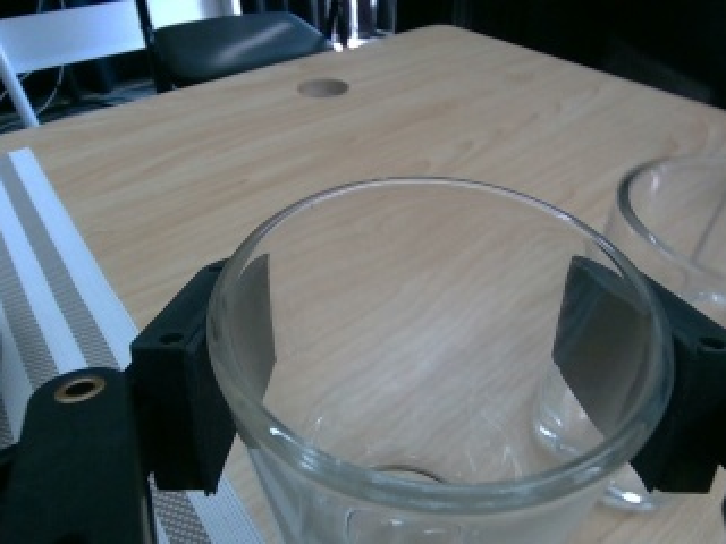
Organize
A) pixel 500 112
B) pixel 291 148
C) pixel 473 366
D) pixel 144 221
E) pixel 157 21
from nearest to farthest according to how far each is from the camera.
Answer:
pixel 473 366 < pixel 144 221 < pixel 291 148 < pixel 500 112 < pixel 157 21

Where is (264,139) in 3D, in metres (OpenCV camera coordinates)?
(-0.078, -0.104, 0.389)

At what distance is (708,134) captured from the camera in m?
0.396

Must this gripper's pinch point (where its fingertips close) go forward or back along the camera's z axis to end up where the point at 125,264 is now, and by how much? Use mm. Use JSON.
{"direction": "forward", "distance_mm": 164}

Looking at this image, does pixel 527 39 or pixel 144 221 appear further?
pixel 527 39

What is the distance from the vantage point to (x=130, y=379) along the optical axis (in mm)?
72

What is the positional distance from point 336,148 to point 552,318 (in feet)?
0.967

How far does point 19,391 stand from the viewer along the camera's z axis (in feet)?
0.702

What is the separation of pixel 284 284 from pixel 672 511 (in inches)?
6.57

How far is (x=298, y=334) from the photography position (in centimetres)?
11.7

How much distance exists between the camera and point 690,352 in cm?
7.0

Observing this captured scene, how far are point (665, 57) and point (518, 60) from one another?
831 millimetres

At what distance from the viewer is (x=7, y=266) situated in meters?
0.276

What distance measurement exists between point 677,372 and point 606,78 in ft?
1.633

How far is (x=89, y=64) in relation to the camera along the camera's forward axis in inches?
64.90

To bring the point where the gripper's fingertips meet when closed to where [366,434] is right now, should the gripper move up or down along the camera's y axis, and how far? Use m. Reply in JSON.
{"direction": "down", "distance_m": 0.045}

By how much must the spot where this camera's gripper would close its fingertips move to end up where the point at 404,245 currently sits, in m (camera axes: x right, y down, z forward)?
(-0.001, -0.014, 0.007)

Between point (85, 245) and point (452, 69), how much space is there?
38.2 cm

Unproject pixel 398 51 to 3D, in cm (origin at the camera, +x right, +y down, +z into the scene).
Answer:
(3.9, -24.3, 54.0)

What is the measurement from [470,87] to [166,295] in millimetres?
345

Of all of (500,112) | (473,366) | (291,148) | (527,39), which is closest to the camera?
(473,366)

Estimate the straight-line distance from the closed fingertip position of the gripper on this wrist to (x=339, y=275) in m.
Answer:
0.018

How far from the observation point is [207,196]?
32.9 cm

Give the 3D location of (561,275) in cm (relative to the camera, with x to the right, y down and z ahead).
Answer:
(4.1, 0.1, 10.0)

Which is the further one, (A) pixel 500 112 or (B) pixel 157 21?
(B) pixel 157 21

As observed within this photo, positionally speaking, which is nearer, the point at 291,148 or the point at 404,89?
the point at 291,148

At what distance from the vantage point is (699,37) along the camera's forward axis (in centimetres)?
102.8
